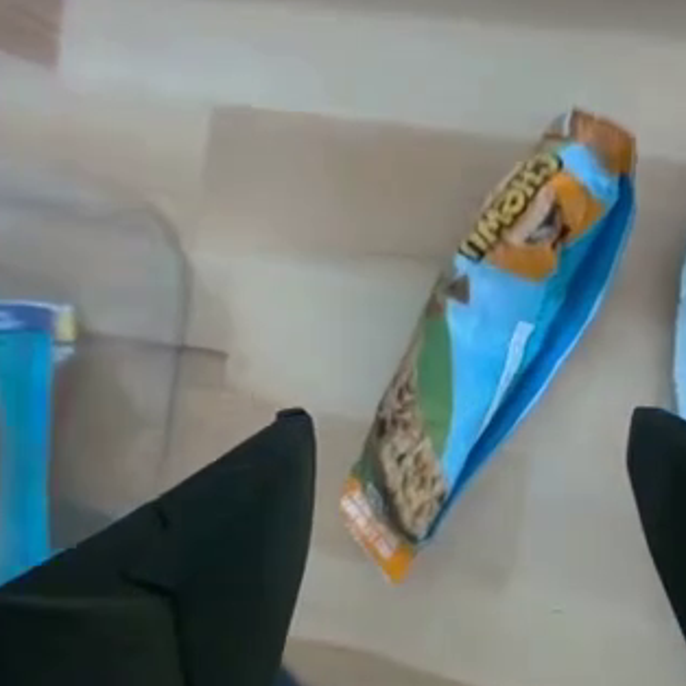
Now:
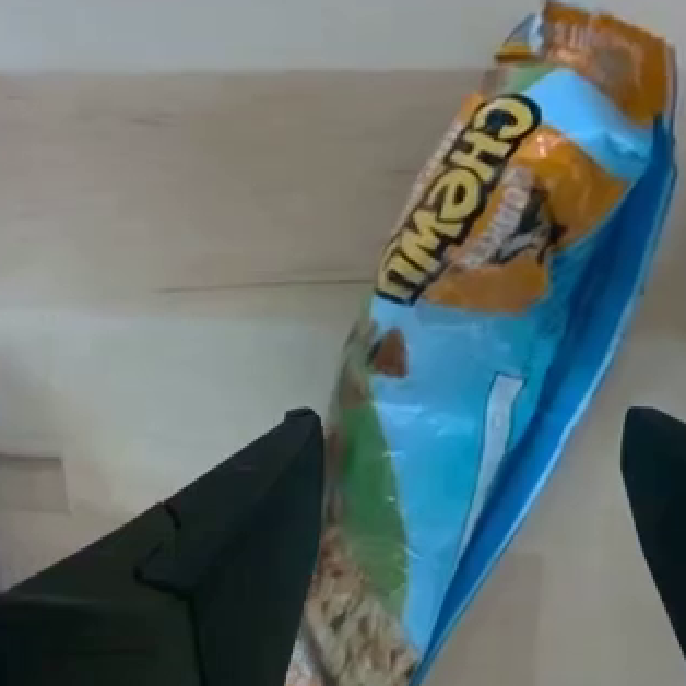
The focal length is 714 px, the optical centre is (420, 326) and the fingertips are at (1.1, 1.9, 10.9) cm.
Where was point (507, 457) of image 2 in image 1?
[518, 376]
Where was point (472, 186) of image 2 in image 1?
[521, 198]
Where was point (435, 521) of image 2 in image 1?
[472, 399]
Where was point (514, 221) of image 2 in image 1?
[541, 219]
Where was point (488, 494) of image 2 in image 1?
[504, 396]
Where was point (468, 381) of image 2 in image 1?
[503, 316]
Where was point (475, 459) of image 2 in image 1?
[499, 369]
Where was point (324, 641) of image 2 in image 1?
[390, 469]
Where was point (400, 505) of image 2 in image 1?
[453, 384]
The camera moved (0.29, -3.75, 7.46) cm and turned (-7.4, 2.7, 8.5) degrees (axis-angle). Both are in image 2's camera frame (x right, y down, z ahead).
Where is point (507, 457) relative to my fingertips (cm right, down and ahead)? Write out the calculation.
Same point in image 1: (518, 376)
Lens distortion: small
Corrected for the turn = (518, 376) rotated by (7.4, -2.7, -8.5) degrees = (483, 271)
Disparity in y = 271 − 457 = -186 px
Pixels from centre = 271 − 326 = -55 px
Depth = (focal length × move down − pixels from centre × move ahead) ÷ disparity = (714 × (-3.75) − (-55) × 7.46) ÷ (-186) = (-2677.5 − (-410.3)) ÷ (-186) = -2267.2 ÷ (-186) = 12.2 cm
Right of the camera = (x − centre x) × depth ÷ focal length = (507 − 420) × 12.2 ÷ 714 = 1.5 cm
Down from the camera = (y − centre y) × depth ÷ focal length = (457 − 326) × 12.2 ÷ 714 = 2.2 cm
Offset = (right, down, depth) − fingertips = (1.5, 2.2, 12.2) − (1.1, 1.9, 10.9) = (0.4, 0.3, 1.3) cm
Is that point where the fingertips would close? maybe
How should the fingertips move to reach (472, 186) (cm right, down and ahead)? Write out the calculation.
Same point in image 1: (521, 198)
Lens distortion: small
Corrected for the turn = (521, 198) rotated by (7.4, -2.7, -8.5) degrees = (462, 90)
Disparity in y = 90 − 186 = -96 px
Pixels from centre = 90 − 326 = -236 px
Depth = (focal length × move down − pixels from centre × move ahead) ÷ disparity = (714 × (-3.75) − (-236) × 7.46) ÷ (-96) = (-2677.5 − (-1760.56)) ÷ (-96) = -916.94 ÷ (-96) = 9.6 cm
Right of the camera = (x − centre x) × depth ÷ focal length = (472 − 420) × 9.6 ÷ 714 = 0.7 cm
Down from the camera = (y − centre y) × depth ÷ focal length = (186 − 326) × 9.6 ÷ 714 = -1.9 cm
Offset = (right, down, depth) − fingertips = (0.7, -1.9, 9.6) − (1.1, 1.9, 10.9) = (-0.4, -3.8, -1.3) cm
Is that point where the fingertips would close? no
